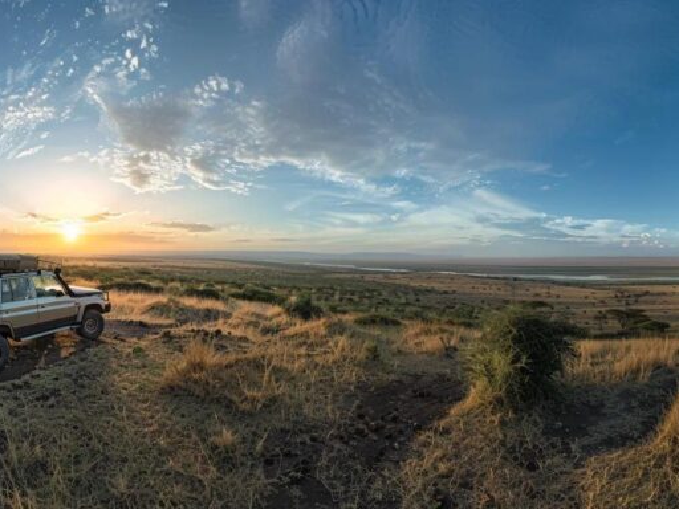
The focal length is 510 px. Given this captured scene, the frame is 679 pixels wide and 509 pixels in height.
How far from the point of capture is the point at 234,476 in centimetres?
615

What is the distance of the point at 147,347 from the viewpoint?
1300 centimetres

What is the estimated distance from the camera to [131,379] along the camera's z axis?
9962 millimetres

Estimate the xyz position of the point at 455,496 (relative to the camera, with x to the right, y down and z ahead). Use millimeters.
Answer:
(1349, 2776, 5702)

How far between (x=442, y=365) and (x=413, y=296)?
163 ft

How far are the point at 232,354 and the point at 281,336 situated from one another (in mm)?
4268

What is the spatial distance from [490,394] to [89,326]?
432 inches

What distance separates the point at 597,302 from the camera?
58.5 meters

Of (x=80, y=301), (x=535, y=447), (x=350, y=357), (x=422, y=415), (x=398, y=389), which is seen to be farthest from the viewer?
(x=80, y=301)

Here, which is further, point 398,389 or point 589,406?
point 398,389

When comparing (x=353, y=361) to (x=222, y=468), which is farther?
(x=353, y=361)

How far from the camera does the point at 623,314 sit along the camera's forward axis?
4104 centimetres

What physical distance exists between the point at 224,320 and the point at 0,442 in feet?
42.9

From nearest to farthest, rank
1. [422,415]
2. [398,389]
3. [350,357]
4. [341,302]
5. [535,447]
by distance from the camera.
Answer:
[535,447] < [422,415] < [398,389] < [350,357] < [341,302]

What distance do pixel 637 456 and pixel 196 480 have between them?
5.30 metres

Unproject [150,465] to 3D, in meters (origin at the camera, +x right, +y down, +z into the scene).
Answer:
(-2.31, 2.63, 6.45)

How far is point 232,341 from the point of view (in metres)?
14.4

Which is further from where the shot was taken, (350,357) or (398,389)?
(350,357)

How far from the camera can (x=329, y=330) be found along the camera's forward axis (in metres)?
16.4

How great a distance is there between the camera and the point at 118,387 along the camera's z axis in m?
9.37

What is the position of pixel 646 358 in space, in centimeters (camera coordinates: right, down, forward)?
(590, 201, 928)

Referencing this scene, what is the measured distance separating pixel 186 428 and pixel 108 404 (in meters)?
1.83

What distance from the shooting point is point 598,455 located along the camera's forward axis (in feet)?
20.0
